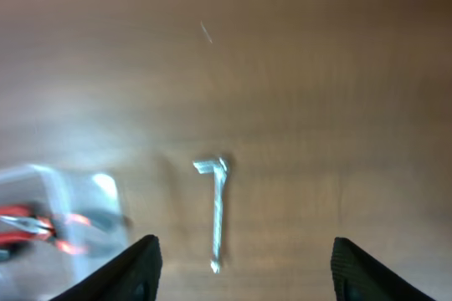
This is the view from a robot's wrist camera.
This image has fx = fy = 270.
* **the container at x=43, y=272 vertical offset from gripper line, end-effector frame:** 21 cm down
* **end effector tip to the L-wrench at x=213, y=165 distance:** 22 cm
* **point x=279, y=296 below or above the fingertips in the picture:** below
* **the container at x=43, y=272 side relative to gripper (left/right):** left
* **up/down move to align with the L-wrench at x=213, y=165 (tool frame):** 8 cm down
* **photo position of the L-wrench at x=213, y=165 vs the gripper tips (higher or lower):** higher
